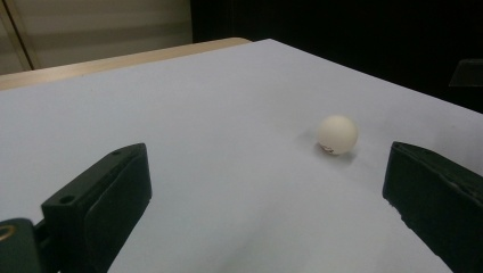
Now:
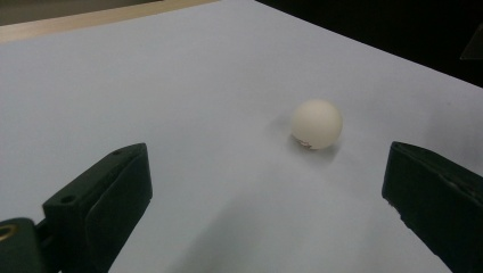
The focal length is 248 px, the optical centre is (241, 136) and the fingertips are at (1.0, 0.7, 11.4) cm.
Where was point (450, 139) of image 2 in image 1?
[454, 154]
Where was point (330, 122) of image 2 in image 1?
[348, 132]
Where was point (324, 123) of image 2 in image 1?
[342, 133]
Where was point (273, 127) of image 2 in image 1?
[300, 138]
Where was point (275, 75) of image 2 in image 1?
[300, 100]
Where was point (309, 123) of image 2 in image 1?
[331, 132]
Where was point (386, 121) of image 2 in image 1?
[397, 137]
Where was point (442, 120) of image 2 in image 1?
[447, 138]
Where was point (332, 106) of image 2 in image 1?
[349, 120]
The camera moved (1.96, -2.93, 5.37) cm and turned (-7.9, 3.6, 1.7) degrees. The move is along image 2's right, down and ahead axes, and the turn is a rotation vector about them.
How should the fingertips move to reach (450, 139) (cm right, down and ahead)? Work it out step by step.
Same point in image 1: (454, 154)
Lens distortion: small
With the camera's turn undone = (454, 154) rotated by (7.9, -3.6, -1.7) degrees = (428, 114)
Disparity in y = 114 - 139 = -25 px
Pixels from centre = 114 - 136 = -22 px
Depth = (focal length · move down - pixels from centre · move ahead) / disparity = (248 · (-2.93) - (-22) · 5.37) / (-25) = (-726.64 - (-118.14)) / (-25) = -608.5 / (-25) = 24.3 cm
Right of the camera ≈ 20.7 cm
Down from the camera ≈ 0.3 cm
From the fingertips = (right, down, depth) - fingertips = (20.7, 0.3, 24.3) - (1.0, 0.7, 11.4) = (19.7, -0.4, 12.9) cm
Would the fingertips close on that exact spot? no
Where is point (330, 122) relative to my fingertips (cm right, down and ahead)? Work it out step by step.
Same point in image 1: (348, 132)
Lens distortion: small
With the camera's turn undone = (348, 132) rotated by (7.9, -3.6, -1.7) degrees = (331, 95)
Disparity in y = 95 - 122 = -27 px
Pixels from centre = 95 - 136 = -41 px
Depth = (focal length · move down - pixels from centre · move ahead) / disparity = (248 · (-2.93) - (-41) · 5.37) / (-27) = (-726.64 - (-220.17)) / (-27) = -506.47 / (-27) = 18.8 cm
Right of the camera = (x - centre x) · depth / focal length = (330 - 241) · 18.8 / 248 = 6.7 cm
Down from the camera = (y - centre y) · depth / focal length = (122 - 136) · 18.8 / 248 = -1.1 cm
From the fingertips = (right, down, depth) - fingertips = (6.7, -1.1, 18.8) - (1.0, 0.7, 11.4) = (5.7, -1.8, 7.4) cm
Would the fingertips close on that exact spot? no
